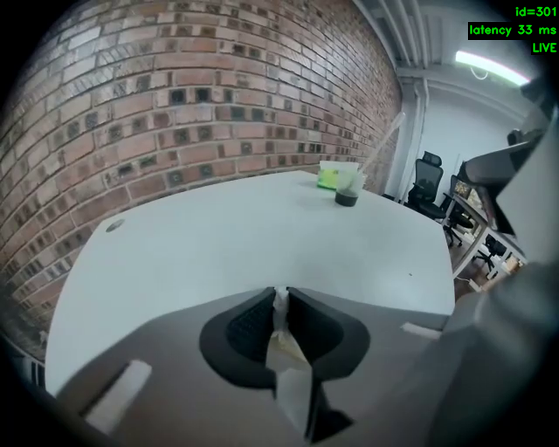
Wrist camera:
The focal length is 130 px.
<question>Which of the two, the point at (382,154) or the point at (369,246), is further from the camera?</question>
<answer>the point at (382,154)</answer>
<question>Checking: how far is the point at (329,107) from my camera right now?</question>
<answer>about 22 inches</answer>
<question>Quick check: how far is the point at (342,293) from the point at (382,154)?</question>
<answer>about 83 inches</answer>
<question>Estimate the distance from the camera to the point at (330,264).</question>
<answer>about 6 inches</answer>
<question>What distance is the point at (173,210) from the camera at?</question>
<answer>about 10 inches</answer>
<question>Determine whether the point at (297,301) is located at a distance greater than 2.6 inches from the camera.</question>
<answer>yes</answer>
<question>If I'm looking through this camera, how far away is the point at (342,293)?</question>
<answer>about 5 inches</answer>
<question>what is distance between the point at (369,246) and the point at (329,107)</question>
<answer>about 30 inches</answer>
